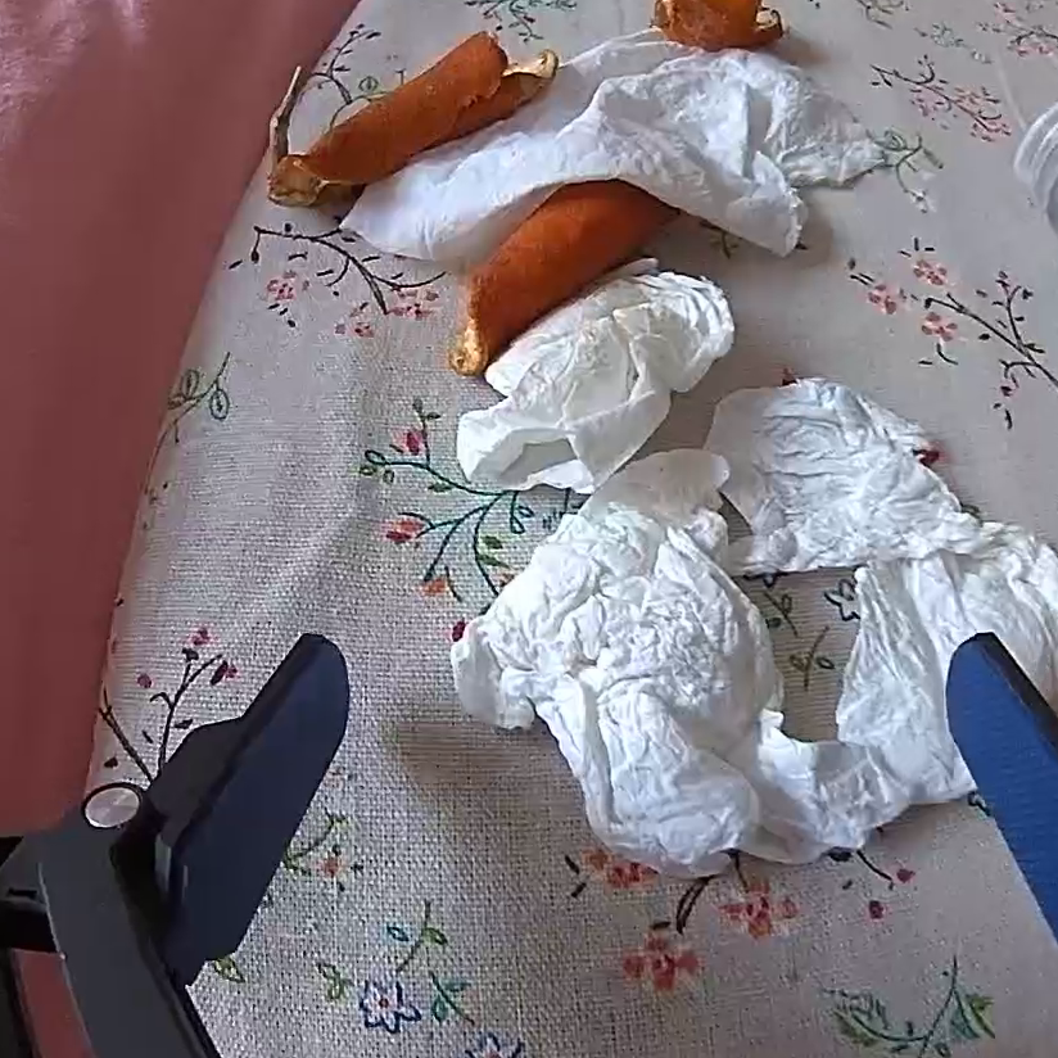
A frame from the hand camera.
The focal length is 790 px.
how far between the white tissue at pixel (584, 383) and the floral bedsheet at pixel (450, 980)
[a] 11 centimeters
[b] 21 centimeters
a
How far is the white tissue at pixel (584, 383) from me, looking through this camera?
[a] 14 centimeters
[b] 24 centimeters
[c] 39 centimeters
a
I'd like to know the width of the white tissue at pixel (584, 383).
[a] 2 centimeters
[b] 3 centimeters
[c] 1 centimeter
b
